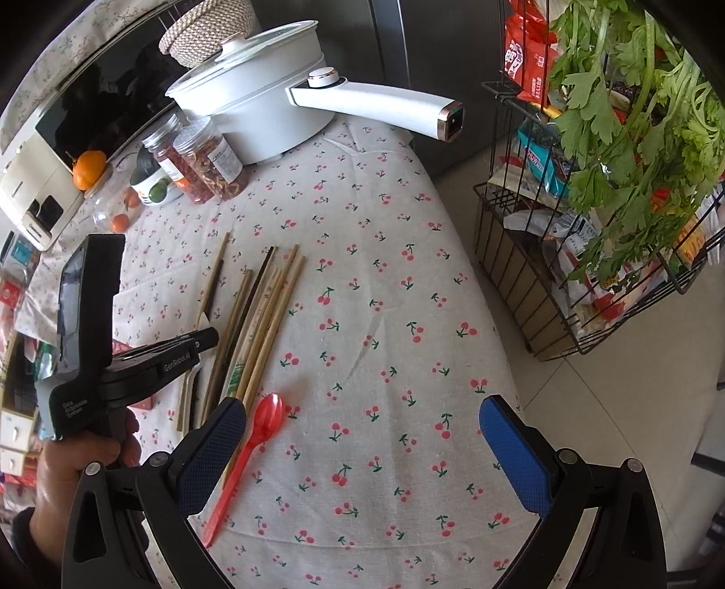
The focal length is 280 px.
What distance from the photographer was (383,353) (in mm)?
219

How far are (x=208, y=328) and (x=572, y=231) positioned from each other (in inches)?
15.16

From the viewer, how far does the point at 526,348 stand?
0.484 meters

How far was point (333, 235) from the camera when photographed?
273 millimetres

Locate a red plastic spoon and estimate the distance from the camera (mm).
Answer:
(254, 439), 204 mm

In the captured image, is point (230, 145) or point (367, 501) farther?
point (230, 145)

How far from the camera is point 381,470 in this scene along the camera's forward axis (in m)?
0.183

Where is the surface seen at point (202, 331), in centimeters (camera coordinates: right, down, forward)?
(-14.9, 1.1, 22.6)

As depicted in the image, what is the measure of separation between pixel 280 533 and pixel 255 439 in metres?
0.086

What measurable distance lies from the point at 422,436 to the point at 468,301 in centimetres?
11.4

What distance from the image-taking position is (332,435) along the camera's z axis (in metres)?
0.202

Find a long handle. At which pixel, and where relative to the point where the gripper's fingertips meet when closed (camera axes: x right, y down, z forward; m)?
(376, 96), offset (0.009, -0.245, 0.071)

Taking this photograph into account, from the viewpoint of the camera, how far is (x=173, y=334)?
26.9 cm

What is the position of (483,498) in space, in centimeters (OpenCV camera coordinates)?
(8.6, 12.9, 15.9)

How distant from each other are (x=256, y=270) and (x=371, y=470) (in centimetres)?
22.3

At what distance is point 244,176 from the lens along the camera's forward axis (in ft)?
1.068

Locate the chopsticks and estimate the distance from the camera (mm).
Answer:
(258, 318), 247 mm

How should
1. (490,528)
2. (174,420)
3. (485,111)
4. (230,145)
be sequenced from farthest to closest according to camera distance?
(485,111) > (230,145) > (174,420) > (490,528)

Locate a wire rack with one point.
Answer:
[590, 272]

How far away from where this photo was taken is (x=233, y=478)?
19.2 centimetres

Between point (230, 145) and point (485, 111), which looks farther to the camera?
point (485, 111)
